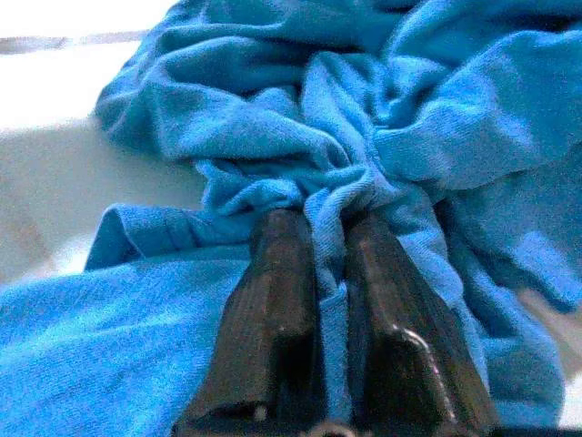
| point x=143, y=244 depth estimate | 10 cm |
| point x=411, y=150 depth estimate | 9 cm |
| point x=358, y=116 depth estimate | 10 cm |
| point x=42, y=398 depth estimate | 7 cm |
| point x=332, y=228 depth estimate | 8 cm |
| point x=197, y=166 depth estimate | 10 cm |
